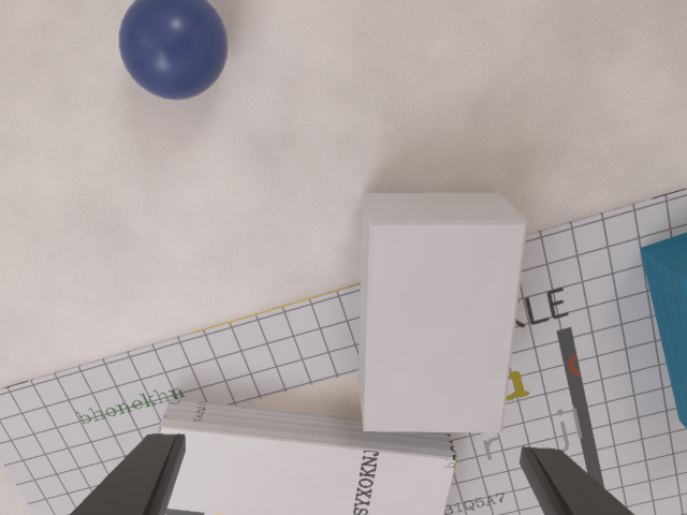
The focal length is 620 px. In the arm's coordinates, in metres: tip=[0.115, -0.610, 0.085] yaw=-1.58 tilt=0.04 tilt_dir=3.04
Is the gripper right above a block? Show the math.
Block: at (438, 310)
Where the gripper would land: (335, 227)
Error right in the image ≈ 0.039 m
Error up in the image ≈ -0.019 m
Image right, in the arm's axes = (cos(yaw), sin(yaw)) = (cos(-1.58), sin(-1.58)) = (-0.009, -1.000)
Image up, in the arm's axes = (-sin(yaw), cos(yaw)) = (1.000, -0.009)
Move = error right · image right + error up · image up = 0.039 · (-0.009, -1.000) + (-0.019) · (1.000, -0.009) = (-0.019, -0.039) m
New position = tip + move = (0.115, -0.610) + (-0.019, -0.039) = (0.096, -0.649) m
Distance to move = √((-0.019)² + (-0.039)²) = 0.043 m
Lined up (within 0.02 m)? 0.043 ≥ 0.02, so no
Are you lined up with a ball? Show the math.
Ball: at (173, 46)
Where the gripper would land: (335, 227)
Error right in the image ≈ -0.059 m
Error up in the image ≈ 0.075 m
Image right, in the arm's axes = (cos(yaw), sin(yaw)) = (cos(-1.58), sin(-1.58)) = (-0.009, -1.000)
Image up, in the arm's axes = (-sin(yaw), cos(yaw)) = (1.000, -0.009)
Move = error right · image right + error up · image up = -0.059 · (-0.009, -1.000) + 0.075 · (1.000, -0.009) = (0.076, 0.058) m
New position = tip + move = (0.115, -0.610) + (0.076, 0.058) = (0.191, -0.552) m
Distance to move = √(0.076² + 0.058²) = 0.096 m
Lined up (within 0.02 m)? 0.096 ≥ 0.02, so no
